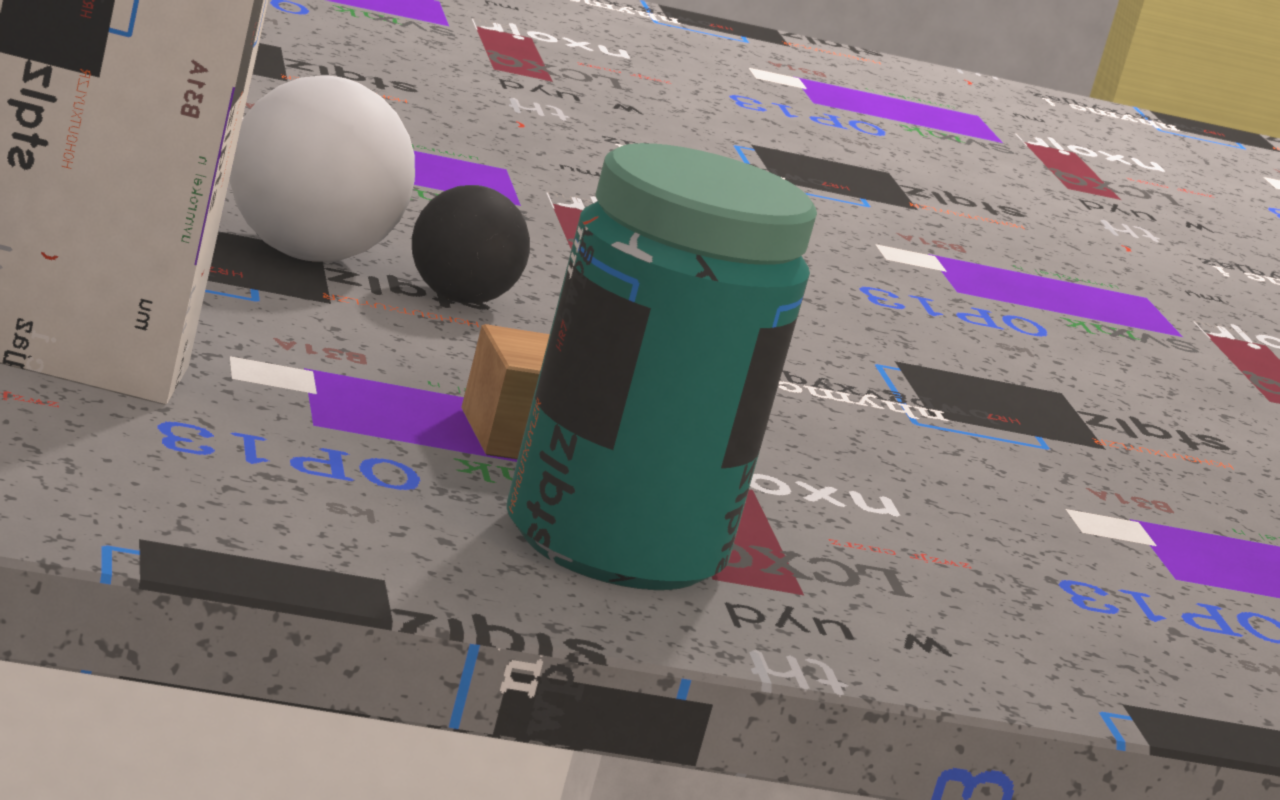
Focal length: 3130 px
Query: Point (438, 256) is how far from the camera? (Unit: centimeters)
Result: 110.9 centimetres.
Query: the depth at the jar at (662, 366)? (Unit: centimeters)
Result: 88.8 centimetres.
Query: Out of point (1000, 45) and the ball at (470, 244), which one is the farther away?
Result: Point (1000, 45).
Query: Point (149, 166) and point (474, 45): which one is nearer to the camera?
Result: Point (149, 166).
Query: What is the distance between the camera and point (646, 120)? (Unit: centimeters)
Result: 146.2 centimetres.
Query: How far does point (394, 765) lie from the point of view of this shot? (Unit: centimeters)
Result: 243.4 centimetres.
